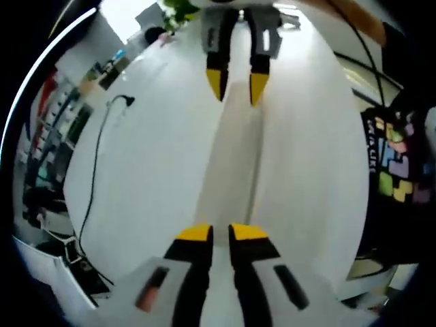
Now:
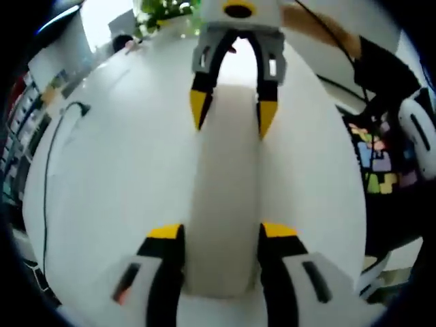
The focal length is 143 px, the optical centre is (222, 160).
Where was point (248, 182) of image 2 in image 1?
[256, 161]
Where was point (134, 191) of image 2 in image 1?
[173, 164]
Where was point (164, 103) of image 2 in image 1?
[199, 95]
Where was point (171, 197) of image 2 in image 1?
[199, 169]
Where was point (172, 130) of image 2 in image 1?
[204, 119]
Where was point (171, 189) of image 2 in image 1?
[200, 163]
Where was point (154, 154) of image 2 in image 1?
[190, 137]
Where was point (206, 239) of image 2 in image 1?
[218, 200]
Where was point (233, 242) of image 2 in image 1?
[236, 205]
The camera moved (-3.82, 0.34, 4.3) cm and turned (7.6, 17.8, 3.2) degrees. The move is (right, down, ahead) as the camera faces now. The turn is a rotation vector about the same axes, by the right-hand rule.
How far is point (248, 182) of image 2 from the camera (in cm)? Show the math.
Match in image 1: (256, 161)
Lens distortion: small
With the camera's turn undone = (256, 161) rotated by (-7.6, -17.8, -3.2) degrees = (212, 179)
Shift in x = 212 - 248 = -36 px
Pixels from centre = 212 - 222 = -10 px
Depth = (focal length * move right - pixels from centre * move ahead) / shift = (143 * (-3.82) - (-10) * 4.3) / (-36) = (-546.26 - (-43)) / (-36) = -503.26 / (-36) = 14.0 cm
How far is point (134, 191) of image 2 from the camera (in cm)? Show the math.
Match in image 1: (173, 164)
Lens distortion: too large to triangulate
Estimated depth ~ 13.7 cm
